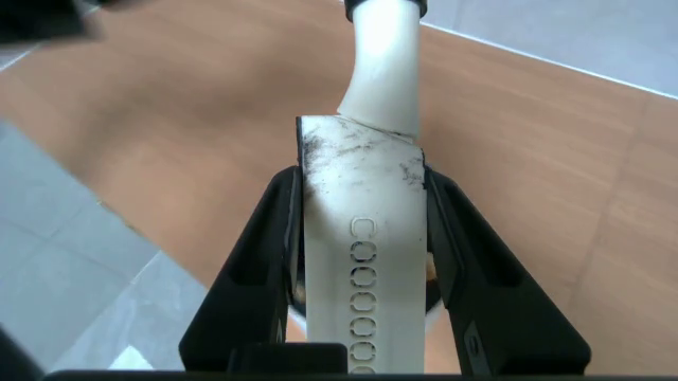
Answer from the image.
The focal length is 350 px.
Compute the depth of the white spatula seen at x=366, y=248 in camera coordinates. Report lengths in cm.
12.2 cm.

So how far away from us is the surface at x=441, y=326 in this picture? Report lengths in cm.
38.7 cm.

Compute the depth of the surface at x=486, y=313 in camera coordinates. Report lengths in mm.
74 mm.

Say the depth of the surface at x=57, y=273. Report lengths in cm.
107.9 cm.

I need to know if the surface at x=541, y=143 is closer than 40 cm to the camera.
Nope.

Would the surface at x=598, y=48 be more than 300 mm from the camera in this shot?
Yep.

